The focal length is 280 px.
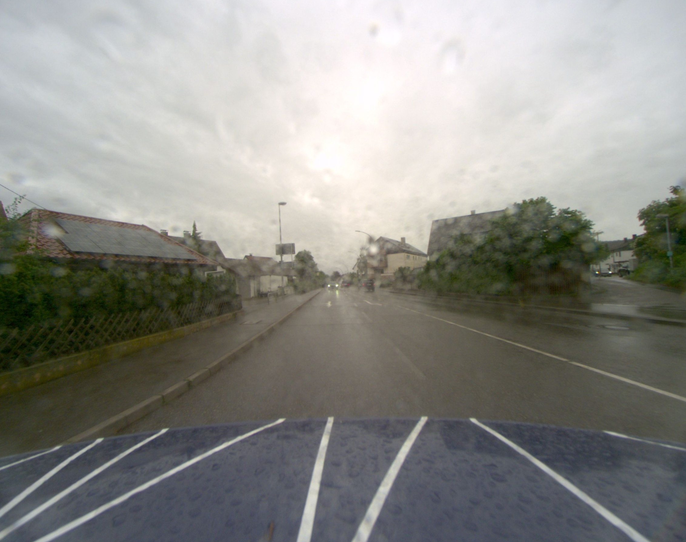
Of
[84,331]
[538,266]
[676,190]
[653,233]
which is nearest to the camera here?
[84,331]

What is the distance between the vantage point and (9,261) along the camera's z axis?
21.3 ft

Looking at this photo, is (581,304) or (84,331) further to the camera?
(581,304)

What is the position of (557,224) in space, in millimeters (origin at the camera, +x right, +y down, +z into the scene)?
(11302, -2418, 15226)

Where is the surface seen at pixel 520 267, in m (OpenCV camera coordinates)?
(9.97, -0.16, 16.05)

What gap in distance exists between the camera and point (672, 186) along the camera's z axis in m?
21.6

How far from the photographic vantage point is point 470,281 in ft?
64.0

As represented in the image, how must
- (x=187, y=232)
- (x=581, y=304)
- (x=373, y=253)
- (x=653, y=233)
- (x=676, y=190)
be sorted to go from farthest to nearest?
(x=373, y=253) → (x=187, y=232) → (x=676, y=190) → (x=653, y=233) → (x=581, y=304)

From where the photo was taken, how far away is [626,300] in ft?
41.9

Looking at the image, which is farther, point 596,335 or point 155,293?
point 596,335

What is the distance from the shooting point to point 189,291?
8.29 m

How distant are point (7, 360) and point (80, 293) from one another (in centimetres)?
144

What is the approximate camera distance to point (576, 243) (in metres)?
14.3

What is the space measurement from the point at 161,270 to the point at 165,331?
7327mm

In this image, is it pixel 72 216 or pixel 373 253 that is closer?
pixel 72 216

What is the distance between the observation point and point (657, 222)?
64.4 feet

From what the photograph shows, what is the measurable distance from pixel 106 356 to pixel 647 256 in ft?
113

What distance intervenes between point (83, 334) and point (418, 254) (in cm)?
6967

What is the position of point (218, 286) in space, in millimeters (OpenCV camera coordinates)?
(-4725, 593, 10294)

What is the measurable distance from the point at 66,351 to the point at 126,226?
1359cm

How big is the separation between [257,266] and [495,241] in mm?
26838

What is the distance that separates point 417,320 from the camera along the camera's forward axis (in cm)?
1071

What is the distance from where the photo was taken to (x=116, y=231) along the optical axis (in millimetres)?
13410
